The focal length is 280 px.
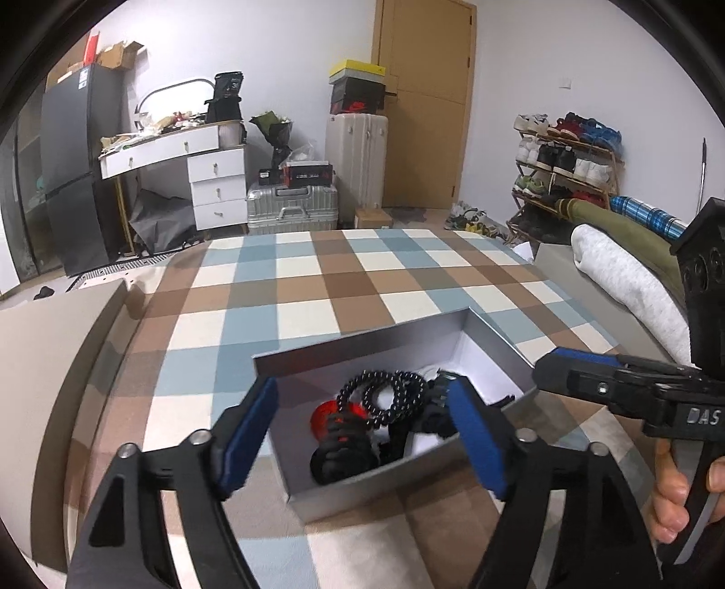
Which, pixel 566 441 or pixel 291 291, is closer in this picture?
pixel 566 441

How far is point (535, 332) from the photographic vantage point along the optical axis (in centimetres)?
31.0

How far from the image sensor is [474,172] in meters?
2.013

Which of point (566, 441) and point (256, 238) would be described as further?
point (256, 238)

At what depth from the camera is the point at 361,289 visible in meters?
0.359

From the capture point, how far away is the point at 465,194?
2.171 metres

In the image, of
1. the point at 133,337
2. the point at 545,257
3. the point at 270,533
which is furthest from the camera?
the point at 545,257

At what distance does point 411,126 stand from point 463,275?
1.978 m

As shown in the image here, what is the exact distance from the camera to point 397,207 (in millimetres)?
2217

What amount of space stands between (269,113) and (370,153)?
2.222ft

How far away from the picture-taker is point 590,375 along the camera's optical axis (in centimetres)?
9.5

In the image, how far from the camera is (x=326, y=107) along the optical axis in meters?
1.546

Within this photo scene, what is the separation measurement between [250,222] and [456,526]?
1.441m

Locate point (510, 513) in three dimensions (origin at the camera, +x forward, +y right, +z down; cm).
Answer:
(4.2, 3.2, 4.4)

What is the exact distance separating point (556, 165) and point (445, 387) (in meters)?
1.478

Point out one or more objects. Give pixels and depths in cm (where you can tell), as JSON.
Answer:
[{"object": "black beaded coil", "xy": [385, 399]}, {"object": "grey box", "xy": [385, 490], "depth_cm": 14.0}]

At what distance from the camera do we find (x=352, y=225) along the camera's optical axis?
5.427ft

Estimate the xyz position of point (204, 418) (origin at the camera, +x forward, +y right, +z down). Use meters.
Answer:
(0.187, -0.128, 0.088)
